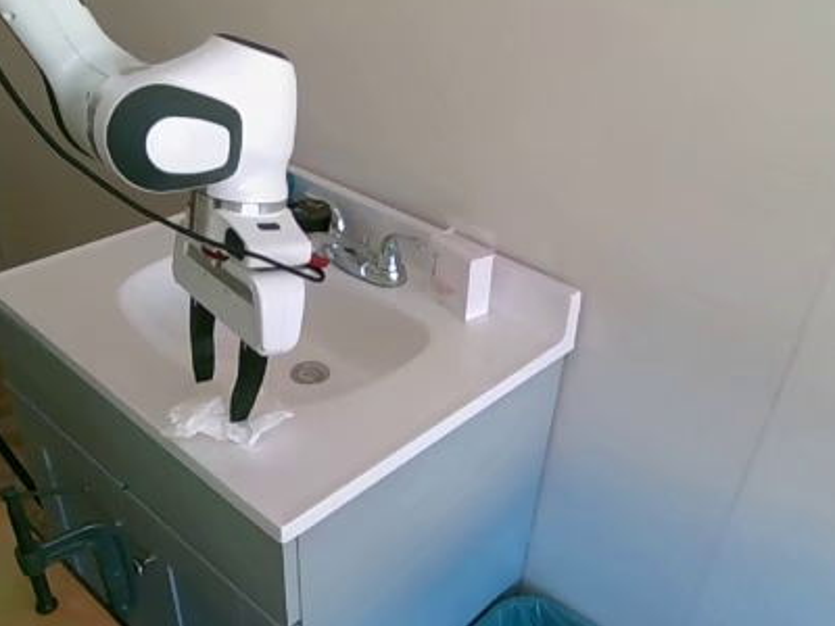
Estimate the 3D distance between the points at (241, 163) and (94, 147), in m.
0.118
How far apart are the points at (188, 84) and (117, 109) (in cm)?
6.0
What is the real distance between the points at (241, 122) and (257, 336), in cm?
18.3
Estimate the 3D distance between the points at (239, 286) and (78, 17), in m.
0.257
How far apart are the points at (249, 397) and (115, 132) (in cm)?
28.0
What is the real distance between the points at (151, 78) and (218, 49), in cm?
6.7
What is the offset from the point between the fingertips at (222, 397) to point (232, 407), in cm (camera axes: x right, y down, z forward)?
1.9, 0.9, -4.2
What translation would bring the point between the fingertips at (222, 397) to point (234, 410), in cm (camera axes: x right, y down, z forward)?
2.2, 1.1, -4.4
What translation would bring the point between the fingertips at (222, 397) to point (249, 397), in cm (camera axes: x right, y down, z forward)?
3.6, -0.1, -4.3
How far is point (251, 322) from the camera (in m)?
0.738
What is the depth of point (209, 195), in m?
0.724
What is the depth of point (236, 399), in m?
0.795
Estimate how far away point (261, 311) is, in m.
0.714
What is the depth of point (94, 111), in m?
0.653
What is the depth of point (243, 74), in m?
0.676
